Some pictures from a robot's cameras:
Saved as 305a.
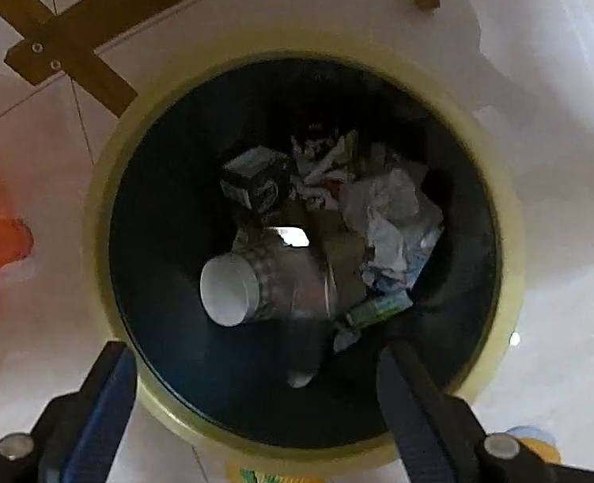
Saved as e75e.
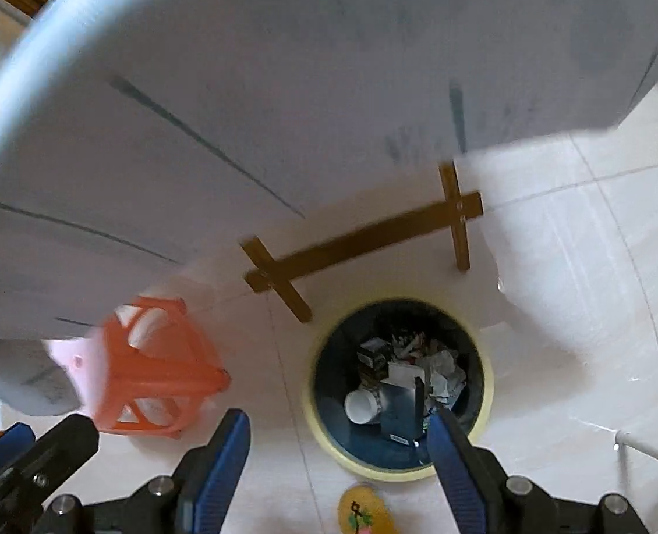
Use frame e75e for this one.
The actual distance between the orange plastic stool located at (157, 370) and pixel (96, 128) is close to 23.1 in.
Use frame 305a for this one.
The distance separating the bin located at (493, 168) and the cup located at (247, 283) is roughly 8.0 in.
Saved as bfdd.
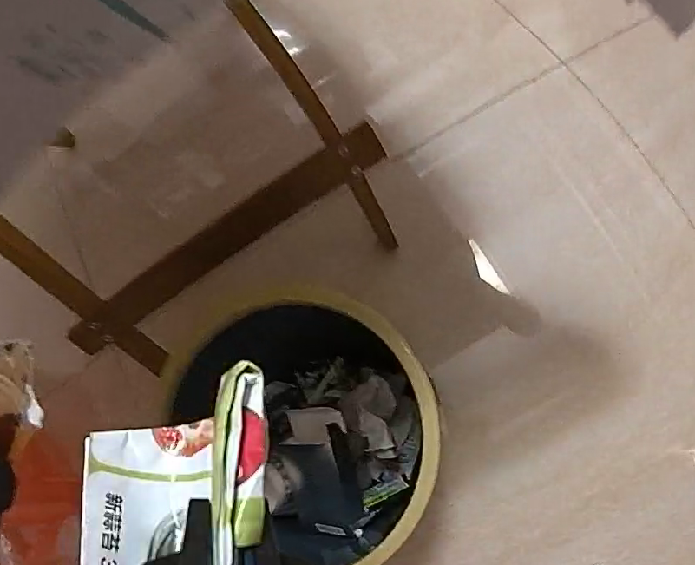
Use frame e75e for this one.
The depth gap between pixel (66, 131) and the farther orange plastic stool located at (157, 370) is 19.3 in.
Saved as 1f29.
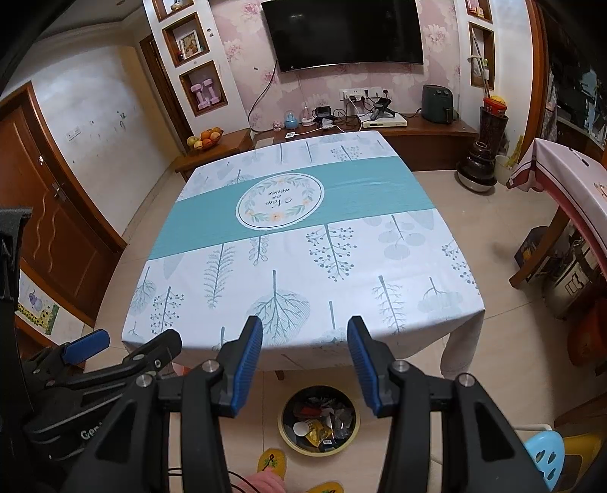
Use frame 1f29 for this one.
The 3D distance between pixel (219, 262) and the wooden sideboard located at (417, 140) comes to 61.9 in.
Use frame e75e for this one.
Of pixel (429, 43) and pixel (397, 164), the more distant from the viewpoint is pixel (397, 164).
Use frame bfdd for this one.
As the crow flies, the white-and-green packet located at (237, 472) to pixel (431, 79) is 27.6 in.
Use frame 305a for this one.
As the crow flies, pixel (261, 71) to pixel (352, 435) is 8.4 in.
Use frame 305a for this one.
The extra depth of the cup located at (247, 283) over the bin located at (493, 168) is 5.8 in.
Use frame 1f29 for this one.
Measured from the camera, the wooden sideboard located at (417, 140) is 52.5 in away.
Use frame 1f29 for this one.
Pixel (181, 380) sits 2.9 in from the camera.
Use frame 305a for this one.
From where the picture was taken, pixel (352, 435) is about 10.4 in away.
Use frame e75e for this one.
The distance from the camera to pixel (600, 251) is 22.2 in.
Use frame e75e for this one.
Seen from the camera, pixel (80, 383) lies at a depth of 20.6 in.
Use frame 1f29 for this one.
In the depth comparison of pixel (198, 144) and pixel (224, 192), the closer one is pixel (224, 192).
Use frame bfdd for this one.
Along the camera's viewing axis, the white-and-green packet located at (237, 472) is 4.3 in out.
